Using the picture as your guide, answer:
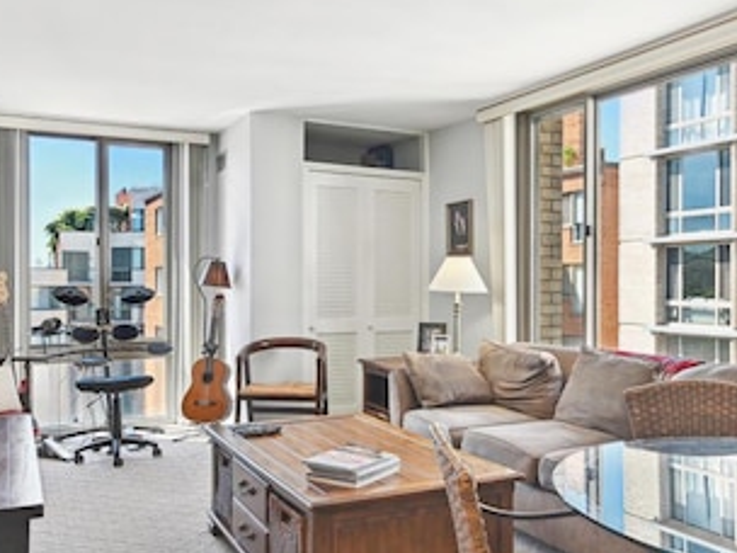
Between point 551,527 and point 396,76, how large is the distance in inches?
110

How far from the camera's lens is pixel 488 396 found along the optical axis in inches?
175

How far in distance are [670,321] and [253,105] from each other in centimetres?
321

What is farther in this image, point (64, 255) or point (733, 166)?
point (64, 255)

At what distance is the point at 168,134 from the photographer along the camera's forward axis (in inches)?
242

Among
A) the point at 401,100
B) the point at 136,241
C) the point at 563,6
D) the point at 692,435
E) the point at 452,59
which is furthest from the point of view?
the point at 136,241

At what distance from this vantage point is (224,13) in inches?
135

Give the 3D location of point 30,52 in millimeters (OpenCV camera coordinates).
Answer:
(-1914, -1269, 3997)

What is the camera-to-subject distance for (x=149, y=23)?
353 cm

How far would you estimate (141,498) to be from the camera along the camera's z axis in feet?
13.6

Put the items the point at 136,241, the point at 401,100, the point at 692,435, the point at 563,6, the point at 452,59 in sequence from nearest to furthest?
1. the point at 692,435
2. the point at 563,6
3. the point at 452,59
4. the point at 401,100
5. the point at 136,241

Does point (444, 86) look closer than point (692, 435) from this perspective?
No

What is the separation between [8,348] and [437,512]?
4.26 metres

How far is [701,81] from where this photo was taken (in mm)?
3986

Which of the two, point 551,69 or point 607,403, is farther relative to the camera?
point 551,69

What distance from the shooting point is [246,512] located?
3.06m

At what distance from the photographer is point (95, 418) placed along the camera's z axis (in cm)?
605

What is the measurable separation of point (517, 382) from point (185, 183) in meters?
3.48

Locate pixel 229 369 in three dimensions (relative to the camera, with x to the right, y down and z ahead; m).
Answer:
(-1.06, 0.70, 5.47)

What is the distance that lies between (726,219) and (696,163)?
39 centimetres

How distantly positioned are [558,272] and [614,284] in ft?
1.70

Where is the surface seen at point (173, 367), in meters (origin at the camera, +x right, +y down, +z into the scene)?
(-1.73, 0.80, 6.34)

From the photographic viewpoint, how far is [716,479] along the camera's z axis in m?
1.94
